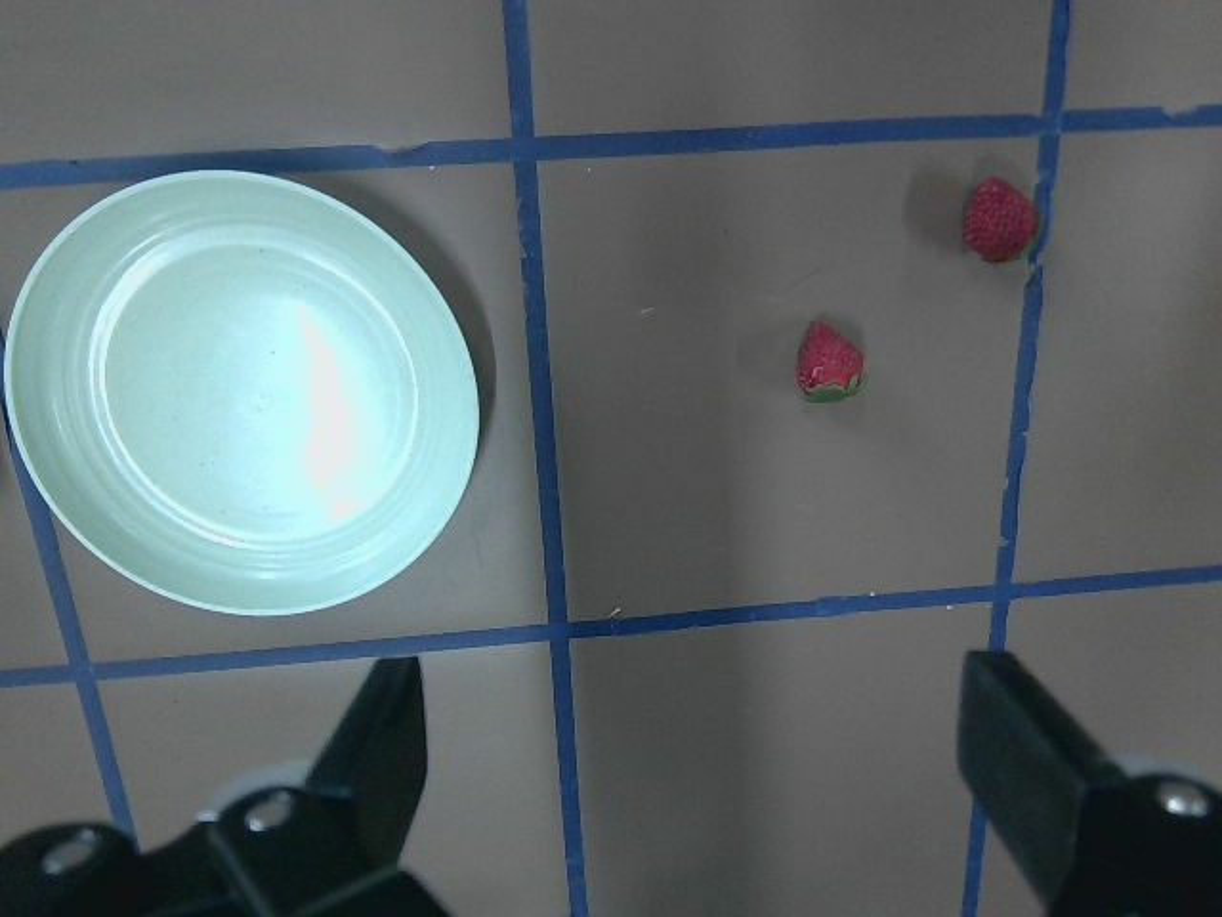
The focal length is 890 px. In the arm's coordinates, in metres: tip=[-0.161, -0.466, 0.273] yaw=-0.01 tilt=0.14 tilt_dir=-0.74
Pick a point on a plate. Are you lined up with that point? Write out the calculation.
Plate: at (239, 381)
Going straight down, the gripper lands at: (600, 365)
Error right in the picture ~ -0.164 m
Error up in the picture ~ 0.000 m
Picture right, in the arm's axes = (cos(yaw), sin(yaw)) = (cos(-0.01), sin(-0.01)) = (1.000, -0.010)
Picture up, in the arm's axes = (-sin(yaw), cos(yaw)) = (0.010, 1.000)
Move = error right * picture right + error up * picture up = -0.164 * (1.000, -0.010) + 0.000 * (0.010, 1.000) = (-0.164, 0.002) m
New position = tip + move = (-0.161, -0.466) + (-0.164, 0.002) = (-0.325, -0.464) m
Distance to move = sqrt((-0.164)**2 + 0.002**2) = 0.164 m
Lined up (within 0.02 m)? 0.164 >= 0.02, so no
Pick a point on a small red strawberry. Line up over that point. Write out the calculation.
Small red strawberry: at (999, 220)
Going straight down, the gripper lands at: (600, 365)
Error right in the picture ~ 0.175 m
Error up in the picture ~ 0.065 m
Picture right, in the arm's axes = (cos(yaw), sin(yaw)) = (cos(-0.01), sin(-0.01)) = (1.000, -0.010)
Picture up, in the arm's axes = (-sin(yaw), cos(yaw)) = (0.010, 1.000)
Move = error right * picture right + error up * picture up = 0.175 * (1.000, -0.010) + 0.065 * (0.010, 1.000) = (0.176, 0.063) m
New position = tip + move = (-0.161, -0.466) + (0.176, 0.063) = (0.015, -0.403) m
Distance to move = sqrt(0.176**2 + 0.063**2) = 0.187 m
Lined up before moving (within 0.02 m)? 0.187 >= 0.02, so no
